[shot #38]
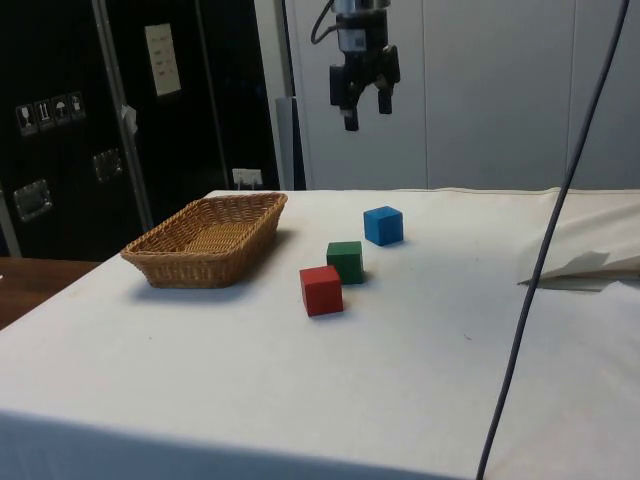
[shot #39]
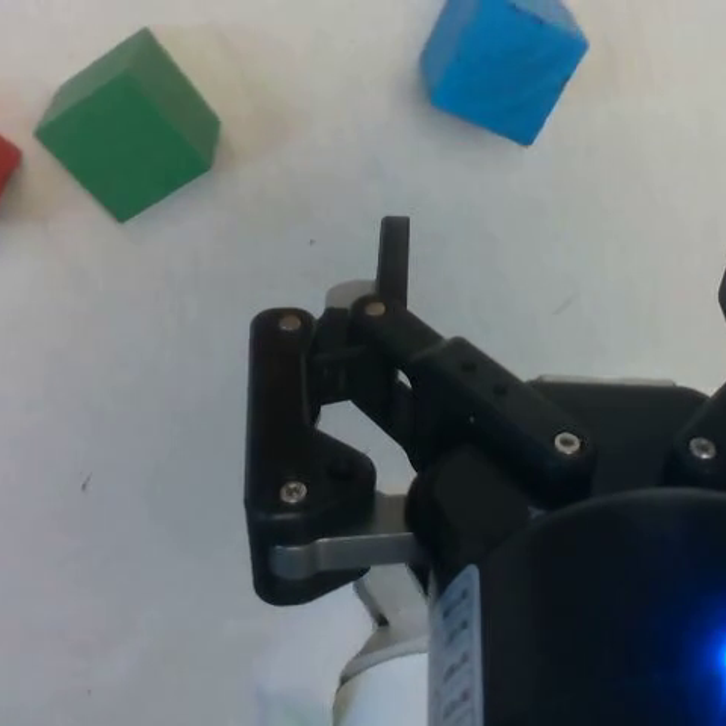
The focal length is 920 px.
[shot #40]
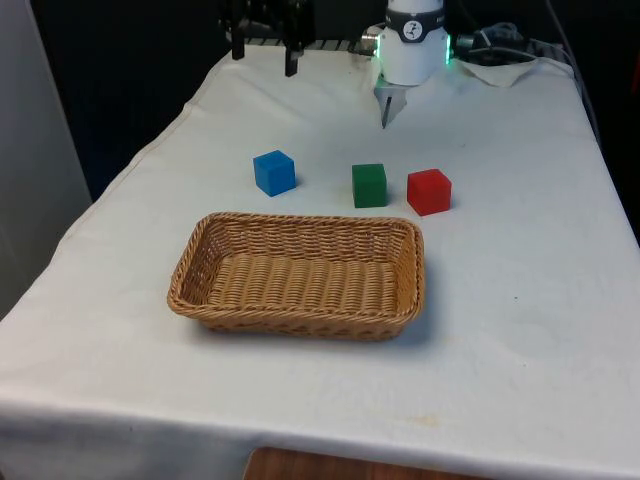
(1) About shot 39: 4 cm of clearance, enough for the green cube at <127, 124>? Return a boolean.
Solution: False
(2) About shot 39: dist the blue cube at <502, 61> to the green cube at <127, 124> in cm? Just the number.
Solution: 15.1
